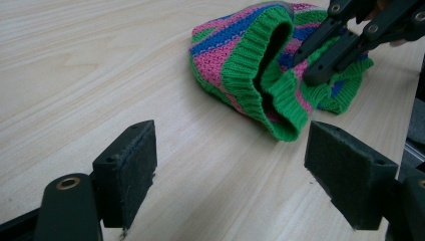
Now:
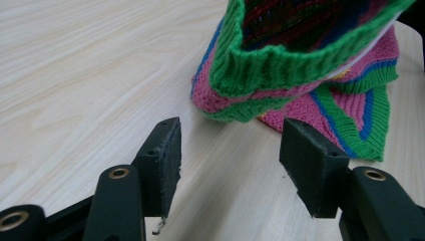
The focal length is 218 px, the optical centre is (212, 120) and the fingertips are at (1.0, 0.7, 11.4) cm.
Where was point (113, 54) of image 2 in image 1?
[164, 11]
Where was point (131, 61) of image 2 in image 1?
[177, 18]
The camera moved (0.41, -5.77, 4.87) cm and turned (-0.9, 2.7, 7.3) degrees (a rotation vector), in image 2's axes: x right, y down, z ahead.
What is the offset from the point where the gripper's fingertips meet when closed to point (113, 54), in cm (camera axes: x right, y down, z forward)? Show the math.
Same point in image 1: (164, 11)
Lens distortion: small
Without the rotation = (164, 11) rotated by (0.9, -2.7, -7.3) degrees = (139, 13)
Shift in y = 13 − 54 = -41 px
Pixels from centre = 13 − 120 = -107 px
Depth = (focal length × move down − pixels from centre × move ahead) / shift = (218 × (-5.77) − (-107) × 4.87) / (-41) = (-1257.86 − (-521.09)) / (-41) = -736.77 / (-41) = 18.0 cm
Right of the camera = (x − centre x) × depth / focal length = (113 − 212) × 18.0 / 218 = -8.2 cm
Down from the camera = (y − centre y) × depth / focal length = (54 − 120) × 18.0 / 218 = -5.4 cm
Offset = (right, down, depth) − fingertips = (-8.2, -5.4, 18.0) − (1.0, 0.7, 11.4) = (-9.2, -6.1, 6.6) cm
Between the fingers? no
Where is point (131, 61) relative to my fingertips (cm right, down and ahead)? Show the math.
Same point in image 1: (177, 18)
Lens distortion: small
Without the rotation = (177, 18) rotated by (0.9, -2.7, -7.3) degrees = (153, 19)
Shift in y = 19 − 61 = -42 px
Pixels from centre = 19 − 120 = -101 px
Depth = (focal length × move down − pixels from centre × move ahead) / shift = (218 × (-5.77) − (-101) × 4.87) / (-42) = (-1257.86 − (-491.87)) / (-42) = -765.99 / (-42) = 18.2 cm
Right of the camera = (x − centre x) × depth / focal length = (131 − 212) × 18.2 / 218 = -6.8 cm
Down from the camera = (y − centre y) × depth / focal length = (61 − 120) × 18.2 / 218 = -4.9 cm
Offset = (right, down, depth) − fingertips = (-6.8, -4.9, 18.2) − (1.0, 0.7, 11.4) = (-7.8, -5.6, 6.8) cm
Between the fingers? no
